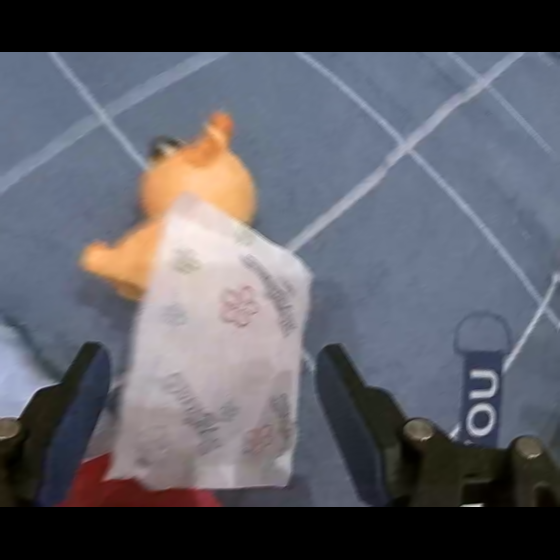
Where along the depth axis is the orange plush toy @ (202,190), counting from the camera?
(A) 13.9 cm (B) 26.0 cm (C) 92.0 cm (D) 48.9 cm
A

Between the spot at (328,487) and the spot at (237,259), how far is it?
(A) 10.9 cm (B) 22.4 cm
A

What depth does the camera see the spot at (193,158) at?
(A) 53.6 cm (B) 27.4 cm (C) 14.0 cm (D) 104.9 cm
C

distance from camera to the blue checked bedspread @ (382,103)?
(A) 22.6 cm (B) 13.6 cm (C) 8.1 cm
A

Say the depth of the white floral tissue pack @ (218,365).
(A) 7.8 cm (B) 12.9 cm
B

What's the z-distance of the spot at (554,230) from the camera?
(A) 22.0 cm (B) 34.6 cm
A

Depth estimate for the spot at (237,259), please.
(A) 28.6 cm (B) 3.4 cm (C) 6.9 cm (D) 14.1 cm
D

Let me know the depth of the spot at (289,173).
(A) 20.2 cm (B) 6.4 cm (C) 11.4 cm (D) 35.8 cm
A

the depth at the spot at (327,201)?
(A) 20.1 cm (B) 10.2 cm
A

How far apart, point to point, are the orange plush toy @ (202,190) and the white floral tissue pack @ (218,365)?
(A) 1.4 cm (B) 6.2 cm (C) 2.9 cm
B

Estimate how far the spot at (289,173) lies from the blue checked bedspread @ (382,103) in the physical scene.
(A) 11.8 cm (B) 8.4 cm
B

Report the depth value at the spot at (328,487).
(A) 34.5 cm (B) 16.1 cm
B

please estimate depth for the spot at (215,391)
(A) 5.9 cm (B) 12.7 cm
B

